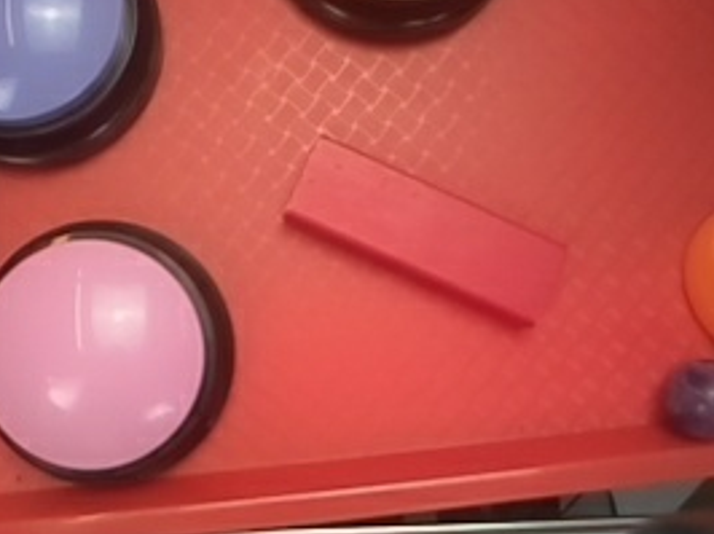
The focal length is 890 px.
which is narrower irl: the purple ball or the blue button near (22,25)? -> purple ball
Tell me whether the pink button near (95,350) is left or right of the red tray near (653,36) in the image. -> left
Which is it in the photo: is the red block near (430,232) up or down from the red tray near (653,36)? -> down
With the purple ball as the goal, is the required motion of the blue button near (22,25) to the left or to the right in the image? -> right
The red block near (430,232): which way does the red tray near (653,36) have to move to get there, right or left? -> left
